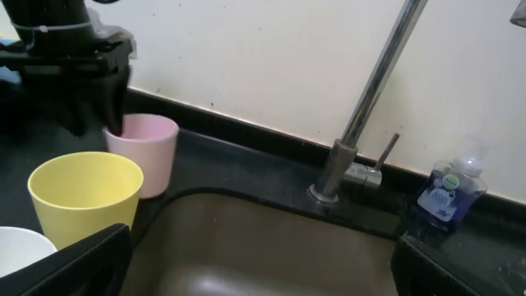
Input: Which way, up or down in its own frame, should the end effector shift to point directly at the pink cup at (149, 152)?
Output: down
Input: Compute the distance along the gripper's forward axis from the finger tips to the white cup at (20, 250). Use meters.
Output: 0.070
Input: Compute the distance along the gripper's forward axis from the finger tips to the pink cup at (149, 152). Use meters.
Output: 0.185
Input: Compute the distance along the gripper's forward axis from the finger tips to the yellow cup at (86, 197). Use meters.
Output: 0.130
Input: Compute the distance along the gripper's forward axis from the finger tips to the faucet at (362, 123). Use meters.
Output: 0.302
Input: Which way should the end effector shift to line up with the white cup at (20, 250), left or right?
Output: left
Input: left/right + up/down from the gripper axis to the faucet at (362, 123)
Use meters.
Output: right by 0.142, then down by 0.077
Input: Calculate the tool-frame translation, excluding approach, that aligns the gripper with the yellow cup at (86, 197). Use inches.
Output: left by 6.7, then down by 3.3
